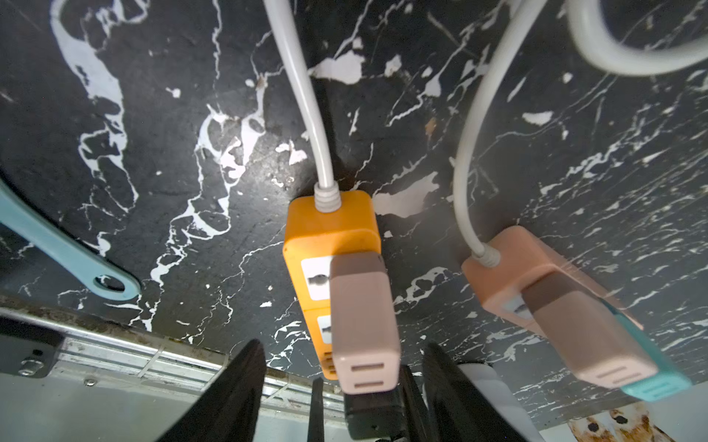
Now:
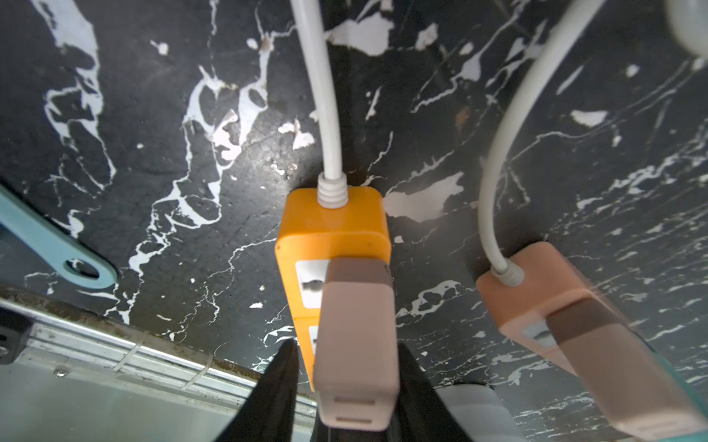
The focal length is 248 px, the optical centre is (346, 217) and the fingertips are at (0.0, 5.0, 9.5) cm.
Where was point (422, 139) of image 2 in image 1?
[399, 147]
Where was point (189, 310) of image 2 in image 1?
[206, 313]
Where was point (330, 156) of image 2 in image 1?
[322, 167]
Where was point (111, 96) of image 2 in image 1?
[133, 134]
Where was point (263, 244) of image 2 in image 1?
[268, 248]
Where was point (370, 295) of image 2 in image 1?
[369, 282]
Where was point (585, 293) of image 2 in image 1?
[551, 267]
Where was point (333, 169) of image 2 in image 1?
[326, 179]
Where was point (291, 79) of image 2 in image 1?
[283, 108]
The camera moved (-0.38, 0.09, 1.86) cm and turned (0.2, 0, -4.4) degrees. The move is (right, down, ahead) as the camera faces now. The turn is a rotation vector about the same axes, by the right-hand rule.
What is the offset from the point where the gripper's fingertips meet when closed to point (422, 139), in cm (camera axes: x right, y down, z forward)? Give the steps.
Same point in image 1: (399, 147)
Lens distortion: small
With the camera's turn undone = (399, 147) rotated by (-0.2, 0, 4.4) degrees = (404, 152)
Parallax in x = 404 − 422 = -18 px
Pixels from centre = 404 − 346 = 58 px
Depth = (focal length × move right − pixels from centre × move ahead) / parallax = (248 × (-0.38) − 58 × 1.86) / (-18) = (-94.24 − 107.88) / (-18) = -202.12 / (-18) = 11.2 cm
Right of the camera ≈ 3.4 cm
Down from the camera ≈ -3.3 cm
Offset = (right, down, depth) − fingertips = (3.4, -3.3, 11.2) − (0.0, 5.0, 9.5) = (3.4, -8.3, 1.7) cm
Would the fingertips close on that exact spot? no
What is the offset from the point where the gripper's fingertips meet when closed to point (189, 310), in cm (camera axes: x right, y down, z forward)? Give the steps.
Same point in image 1: (206, 313)
Lens distortion: small
With the camera's turn undone = (206, 313) rotated by (-0.2, 0, 4.4) degrees = (199, 303)
Parallax in x = 199 − 189 = 10 px
Pixels from centre = 199 − 346 = -147 px
Depth = (focal length × move right − pixels from centre × move ahead) / parallax = (248 × (-0.38) − (-147) × 1.86) / 10 = (-94.24 − (-273.42)) / 10 = 179.18 / 10 = 17.9 cm
Right of the camera ≈ -11.3 cm
Down from the camera ≈ 6.3 cm
Offset = (right, down, depth) − fingertips = (-11.3, 6.3, 17.9) − (0.0, 5.0, 9.5) = (-11.3, 1.3, 8.4) cm
Would the fingertips close on that exact spot? no
